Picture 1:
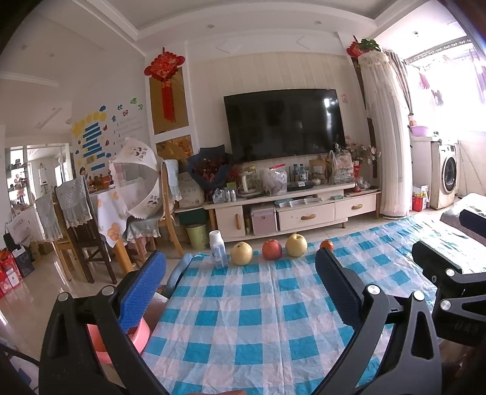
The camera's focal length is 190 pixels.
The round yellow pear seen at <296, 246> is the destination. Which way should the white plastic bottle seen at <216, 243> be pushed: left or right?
right
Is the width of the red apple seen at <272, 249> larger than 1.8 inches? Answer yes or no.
yes
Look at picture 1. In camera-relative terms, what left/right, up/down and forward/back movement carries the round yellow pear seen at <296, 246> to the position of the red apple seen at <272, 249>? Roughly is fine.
3 inches to the left, 0 inches down, 1 inch forward
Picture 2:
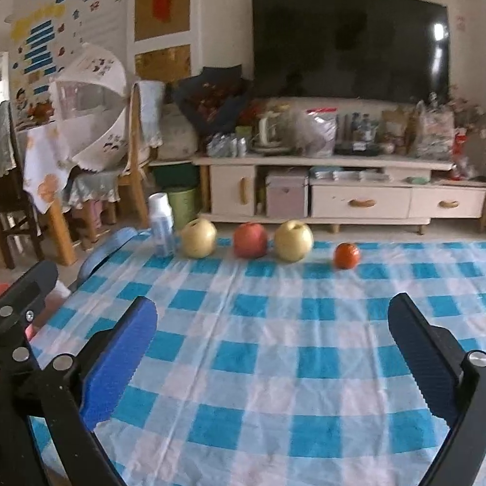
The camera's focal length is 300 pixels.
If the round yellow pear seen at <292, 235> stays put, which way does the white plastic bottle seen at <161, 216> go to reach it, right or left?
right
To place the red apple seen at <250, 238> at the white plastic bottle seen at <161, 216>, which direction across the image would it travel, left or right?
left
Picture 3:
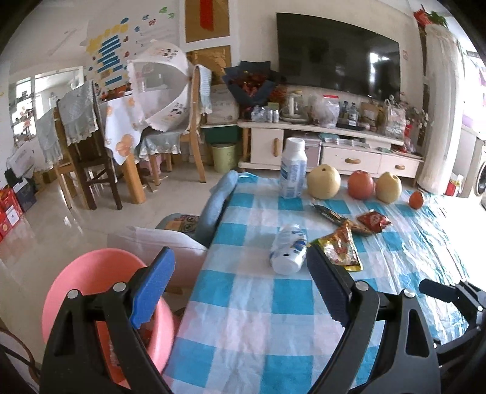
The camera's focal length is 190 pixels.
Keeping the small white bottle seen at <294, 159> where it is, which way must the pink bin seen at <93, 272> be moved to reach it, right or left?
right
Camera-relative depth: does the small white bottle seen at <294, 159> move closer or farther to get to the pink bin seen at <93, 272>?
closer
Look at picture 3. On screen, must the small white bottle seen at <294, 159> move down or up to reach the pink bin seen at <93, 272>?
down
